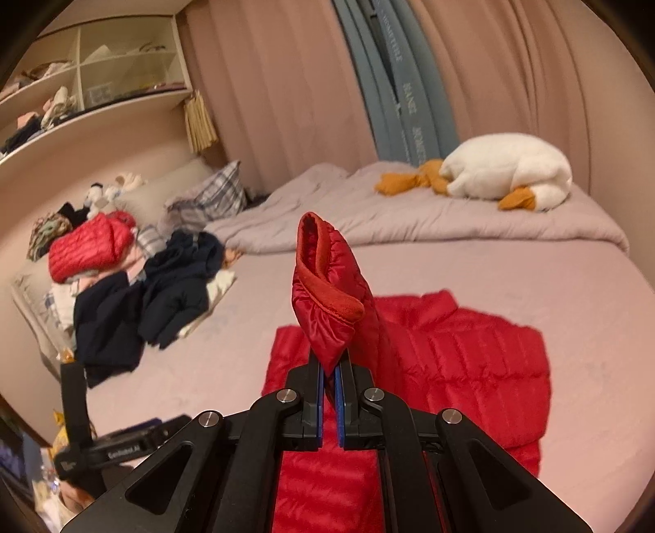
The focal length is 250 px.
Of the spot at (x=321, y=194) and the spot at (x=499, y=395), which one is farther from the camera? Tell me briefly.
The spot at (x=321, y=194), I'd say.
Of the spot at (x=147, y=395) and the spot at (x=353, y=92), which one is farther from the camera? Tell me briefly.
The spot at (x=353, y=92), I'd say.
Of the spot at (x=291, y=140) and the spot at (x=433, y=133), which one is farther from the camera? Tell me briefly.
The spot at (x=291, y=140), I'd say.
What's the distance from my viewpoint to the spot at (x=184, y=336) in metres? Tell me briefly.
Around 0.599 meters.
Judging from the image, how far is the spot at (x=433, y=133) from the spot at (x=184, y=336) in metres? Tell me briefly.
It's about 1.364 meters.
